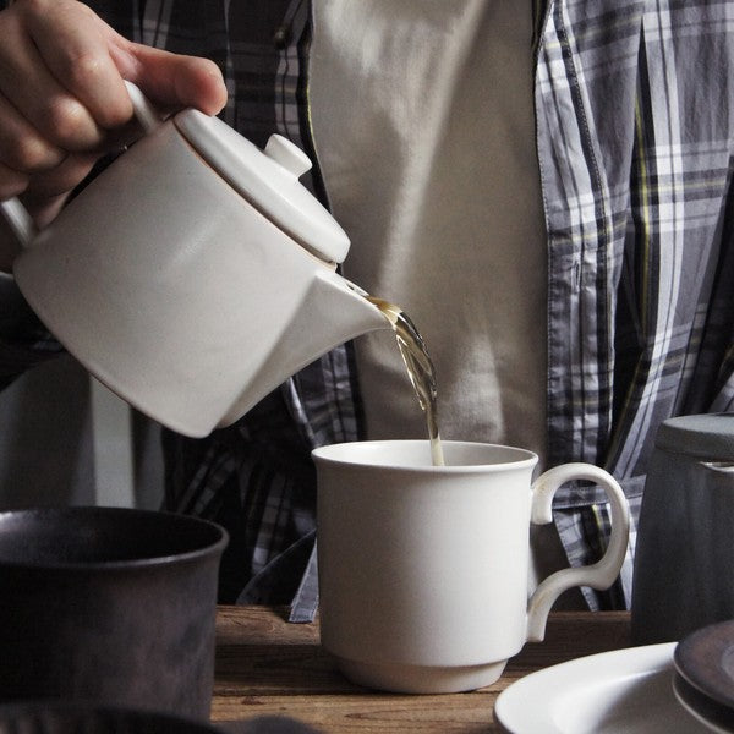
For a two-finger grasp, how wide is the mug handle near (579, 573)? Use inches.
About 1.5 in

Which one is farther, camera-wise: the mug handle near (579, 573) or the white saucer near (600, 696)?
The mug handle

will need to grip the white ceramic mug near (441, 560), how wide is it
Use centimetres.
About 9.4 cm

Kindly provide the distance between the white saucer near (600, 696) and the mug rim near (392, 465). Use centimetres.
About 11.2 cm

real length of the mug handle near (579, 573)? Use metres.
About 0.071 m

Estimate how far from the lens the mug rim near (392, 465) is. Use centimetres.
About 62.1 cm

